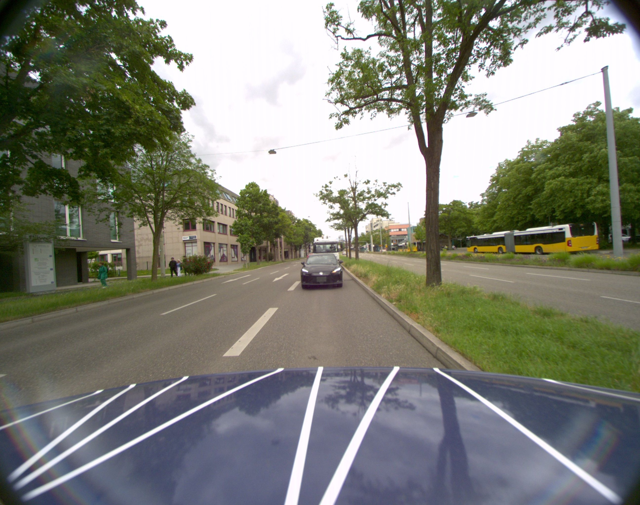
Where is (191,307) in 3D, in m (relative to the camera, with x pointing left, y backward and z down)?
(4.38, -7.59, 1.76)

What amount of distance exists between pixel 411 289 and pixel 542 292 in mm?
5216

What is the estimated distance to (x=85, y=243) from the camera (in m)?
17.0

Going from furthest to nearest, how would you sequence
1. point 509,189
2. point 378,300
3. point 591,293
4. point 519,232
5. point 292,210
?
point 292,210
point 509,189
point 519,232
point 591,293
point 378,300

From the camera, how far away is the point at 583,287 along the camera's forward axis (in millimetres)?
8994

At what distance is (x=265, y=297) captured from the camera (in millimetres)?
8873

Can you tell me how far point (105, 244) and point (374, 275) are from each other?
21.6m

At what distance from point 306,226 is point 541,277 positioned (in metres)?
62.1

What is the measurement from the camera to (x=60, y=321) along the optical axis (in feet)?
20.8

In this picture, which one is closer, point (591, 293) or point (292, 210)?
point (591, 293)

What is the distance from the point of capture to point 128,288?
1023 centimetres

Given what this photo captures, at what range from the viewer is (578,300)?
6.84 metres

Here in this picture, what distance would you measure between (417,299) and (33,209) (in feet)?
75.0

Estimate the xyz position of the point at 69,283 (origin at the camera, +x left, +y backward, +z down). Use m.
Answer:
(19.11, -17.04, 2.19)

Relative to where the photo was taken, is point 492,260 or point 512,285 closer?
point 512,285

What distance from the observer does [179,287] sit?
1162 cm

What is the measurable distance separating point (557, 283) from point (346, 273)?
443 inches

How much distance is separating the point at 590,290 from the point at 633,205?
70.1 feet

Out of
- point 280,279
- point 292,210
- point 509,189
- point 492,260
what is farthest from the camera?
point 292,210

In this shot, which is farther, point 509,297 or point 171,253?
point 171,253

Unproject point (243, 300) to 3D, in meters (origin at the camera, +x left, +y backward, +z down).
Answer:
(2.90, -8.37, 1.70)

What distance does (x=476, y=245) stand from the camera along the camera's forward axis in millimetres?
37418

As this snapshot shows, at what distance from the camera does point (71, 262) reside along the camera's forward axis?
17.3 m
